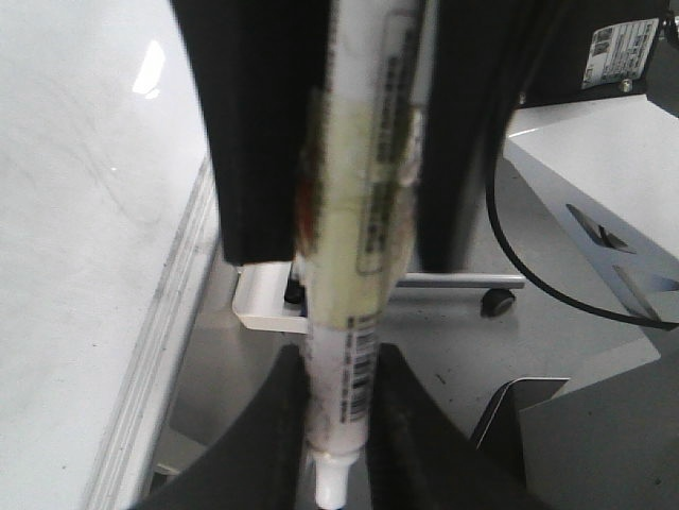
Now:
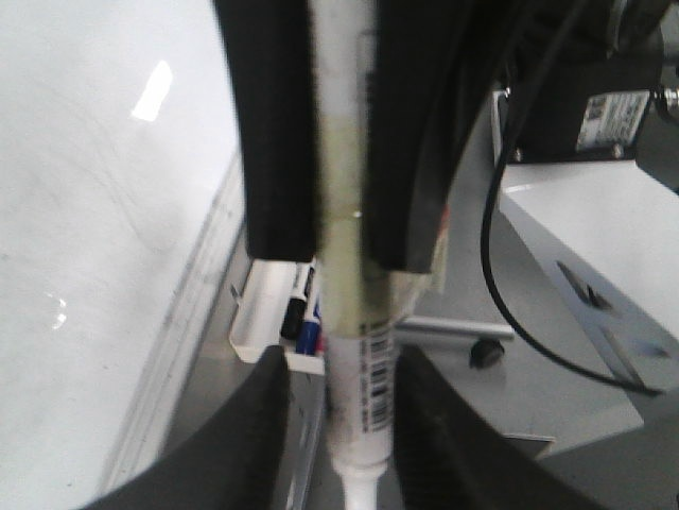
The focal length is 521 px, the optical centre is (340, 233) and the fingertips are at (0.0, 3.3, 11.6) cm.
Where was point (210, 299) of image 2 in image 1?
[203, 268]
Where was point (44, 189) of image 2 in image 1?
[15, 168]
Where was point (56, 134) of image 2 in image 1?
[27, 111]
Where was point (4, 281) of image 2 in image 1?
out of view
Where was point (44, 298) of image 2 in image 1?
[21, 279]
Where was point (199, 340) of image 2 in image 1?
[194, 311]
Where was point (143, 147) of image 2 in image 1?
[123, 119]
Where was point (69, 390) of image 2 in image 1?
[56, 371]
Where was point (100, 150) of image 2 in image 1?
[75, 124]
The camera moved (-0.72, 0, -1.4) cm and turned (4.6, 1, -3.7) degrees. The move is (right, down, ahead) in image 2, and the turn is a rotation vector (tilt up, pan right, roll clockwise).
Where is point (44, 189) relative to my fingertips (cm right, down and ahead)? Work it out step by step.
Same point in image 1: (15, 168)
Lens distortion: small
Without the rotation = (15, 168) rotated by (-4.6, -1, 3.7) degrees = (9, 189)
Parallax in x = 9 - 44 = -35 px
Pixels from centre = 9 - 340 = -331 px
Depth = (focal length × move right - pixels from centre × move ahead) / parallax = (521 × (-0.72) - (-331) × (-1.4)) / (-35) = (-375.12 - 463.4) / (-35) = -838.52 / (-35) = 24.0 cm
Right of the camera ≈ -13.5 cm
Down from the camera ≈ -2.0 cm
Offset = (right, down, depth) - fingertips = (-13.5, -2.0, 24.0) - (0.0, 3.3, 11.6) = (-13.5, -5.3, 12.4) cm
Would the fingertips close on that exact spot? no
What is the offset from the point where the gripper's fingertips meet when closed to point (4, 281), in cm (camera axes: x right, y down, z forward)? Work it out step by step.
Same point in image 1: out of view, so can't triangulate
Depth by eye ≈ 21.0 cm
Right of the camera ≈ -13.3 cm
Down from the camera ≈ 1.9 cm
Offset = (right, down, depth) - fingertips = (-13.3, 1.9, 21.0) - (0.0, 3.3, 11.6) = (-13.3, -1.4, 9.4) cm
Would the fingertips close on that exact spot? no
